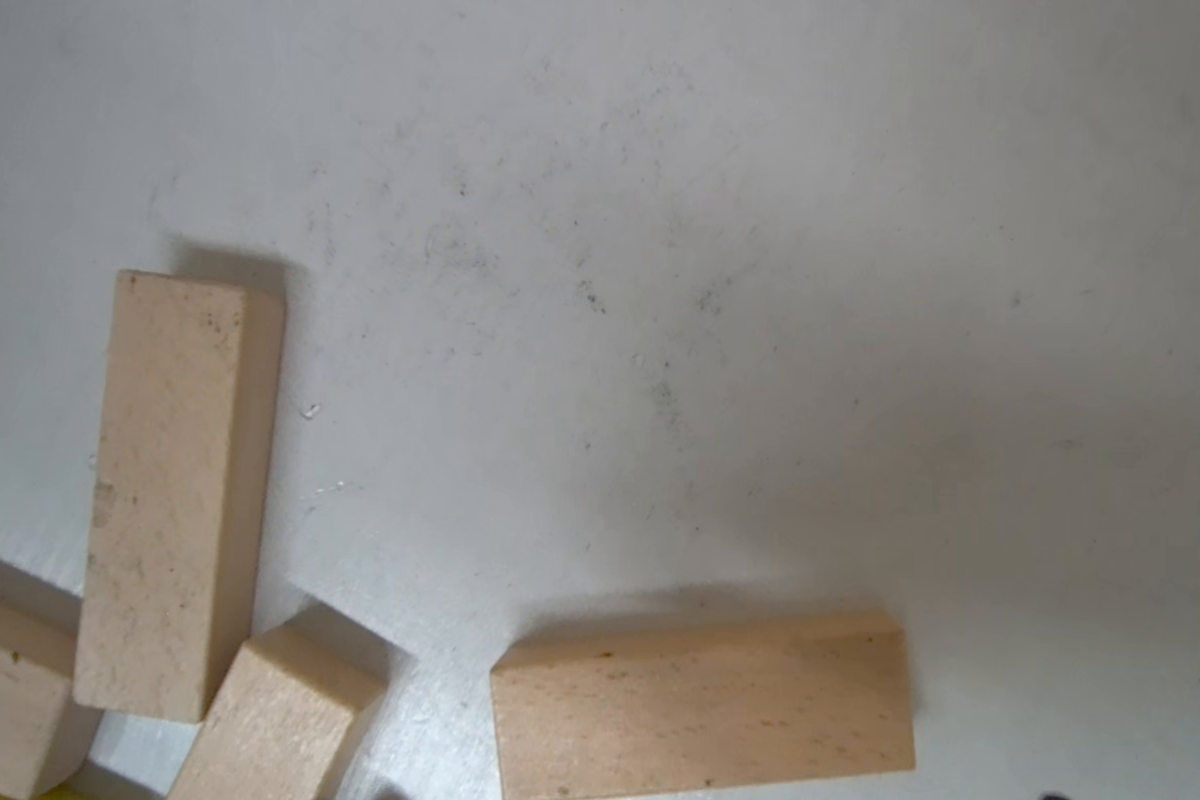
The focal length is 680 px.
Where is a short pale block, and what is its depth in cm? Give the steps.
Pixel: (699, 706)
Edge pixels: (496, 727), (909, 689)
Size in pixels = sqrt((909 - 496)^2 + (727 - 689)^2) = 415 px
True size ≈ 9.4 cm
Depth = focal length * true size / size in pixels = 680 * 9.4 / 415 = 15.4 cm
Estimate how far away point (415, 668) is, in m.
0.165
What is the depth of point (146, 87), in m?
0.158
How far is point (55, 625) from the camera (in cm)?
16.4
